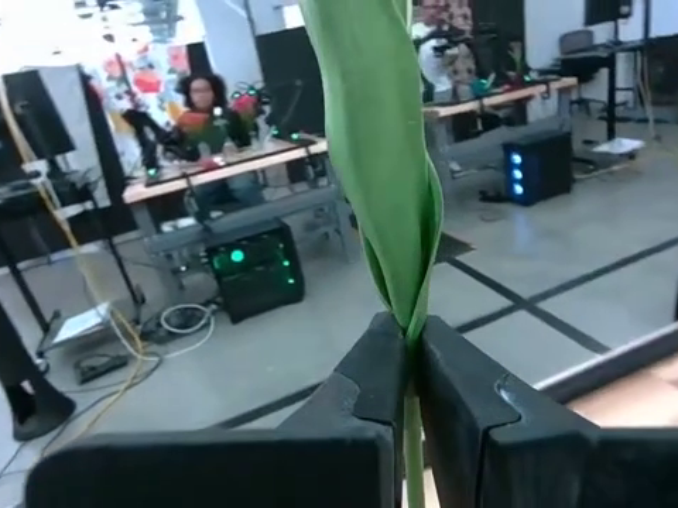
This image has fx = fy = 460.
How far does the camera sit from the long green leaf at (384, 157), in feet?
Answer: It's roughly 0.3 ft from the lens.
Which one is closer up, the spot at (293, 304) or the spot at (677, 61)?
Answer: Should be the spot at (293, 304).
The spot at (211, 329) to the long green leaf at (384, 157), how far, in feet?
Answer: 9.0 ft or so.
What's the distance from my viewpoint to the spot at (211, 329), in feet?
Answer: 8.9 ft from the camera.
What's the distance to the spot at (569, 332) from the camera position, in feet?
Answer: It's 6.4 ft away.
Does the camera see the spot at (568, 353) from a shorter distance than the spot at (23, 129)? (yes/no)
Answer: yes
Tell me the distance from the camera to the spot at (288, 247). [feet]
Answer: Around 9.0 ft.
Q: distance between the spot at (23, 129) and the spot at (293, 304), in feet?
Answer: Close to 5.4 ft.
